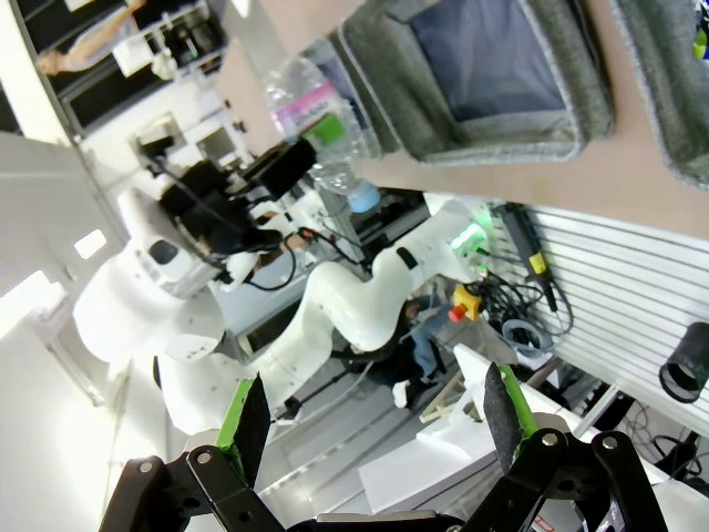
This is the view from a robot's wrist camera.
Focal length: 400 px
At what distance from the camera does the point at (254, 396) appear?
12.8 centimeters.
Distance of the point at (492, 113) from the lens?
44.8 centimeters.
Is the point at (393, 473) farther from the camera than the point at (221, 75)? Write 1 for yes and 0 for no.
0
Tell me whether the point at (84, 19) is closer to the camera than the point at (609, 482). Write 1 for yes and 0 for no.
0
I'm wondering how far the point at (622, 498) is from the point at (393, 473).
111.8 centimeters.
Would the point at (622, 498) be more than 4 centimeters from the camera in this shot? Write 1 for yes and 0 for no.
1
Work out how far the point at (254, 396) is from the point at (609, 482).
10.9 centimeters.
